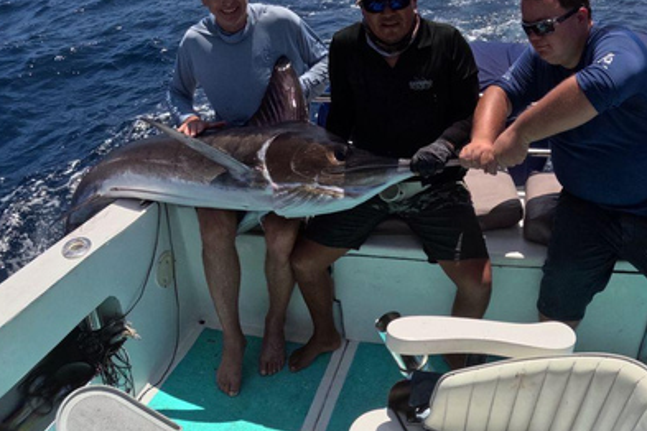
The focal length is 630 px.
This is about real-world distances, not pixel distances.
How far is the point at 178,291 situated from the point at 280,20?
4.35ft

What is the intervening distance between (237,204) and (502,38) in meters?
6.73

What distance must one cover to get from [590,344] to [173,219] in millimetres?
1886

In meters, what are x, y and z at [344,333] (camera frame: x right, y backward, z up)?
(0.10, -2.88, -0.55)

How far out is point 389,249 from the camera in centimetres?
258

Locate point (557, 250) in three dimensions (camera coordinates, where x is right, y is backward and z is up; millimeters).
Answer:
(880, -2343, -136)

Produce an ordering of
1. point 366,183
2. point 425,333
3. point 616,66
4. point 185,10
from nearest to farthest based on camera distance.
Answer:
1. point 425,333
2. point 616,66
3. point 366,183
4. point 185,10

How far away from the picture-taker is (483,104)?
2435mm

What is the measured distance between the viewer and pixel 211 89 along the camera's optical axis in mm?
2972

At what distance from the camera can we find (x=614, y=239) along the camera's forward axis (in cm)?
228

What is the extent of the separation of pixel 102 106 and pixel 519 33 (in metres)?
5.65

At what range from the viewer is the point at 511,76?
2.50m

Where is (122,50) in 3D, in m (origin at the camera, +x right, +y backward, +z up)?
(-3.54, -11.33, 2.89)

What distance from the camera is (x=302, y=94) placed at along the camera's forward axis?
2.92 meters

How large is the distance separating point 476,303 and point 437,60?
0.98m

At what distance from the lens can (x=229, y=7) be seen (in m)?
2.74

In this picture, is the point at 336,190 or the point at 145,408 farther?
the point at 336,190

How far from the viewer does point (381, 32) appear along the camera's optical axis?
2.46 meters

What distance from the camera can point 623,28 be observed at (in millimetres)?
2296

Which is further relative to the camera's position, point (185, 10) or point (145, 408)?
point (185, 10)

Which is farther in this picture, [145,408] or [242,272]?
[242,272]

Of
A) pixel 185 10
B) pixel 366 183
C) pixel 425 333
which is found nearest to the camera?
pixel 425 333

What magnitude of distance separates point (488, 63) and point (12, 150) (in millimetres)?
5936
